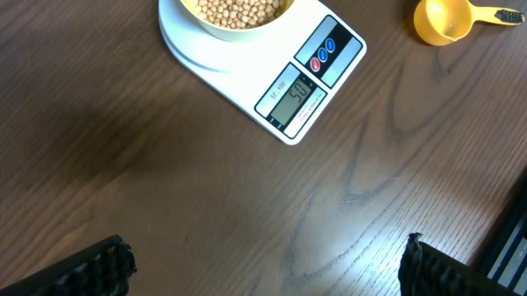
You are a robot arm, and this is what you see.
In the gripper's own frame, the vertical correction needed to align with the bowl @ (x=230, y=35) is 59 millimeters up.
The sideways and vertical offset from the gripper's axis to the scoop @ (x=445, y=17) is 212 millimeters right and 74 millimeters up.
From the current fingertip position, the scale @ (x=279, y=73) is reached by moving 11 millimeters right, 18 millimeters up and 245 millimeters forward.
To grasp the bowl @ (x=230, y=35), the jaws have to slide left.
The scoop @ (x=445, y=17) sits 337 millimeters from the camera.
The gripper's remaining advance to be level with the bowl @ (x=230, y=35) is 212 millimeters.
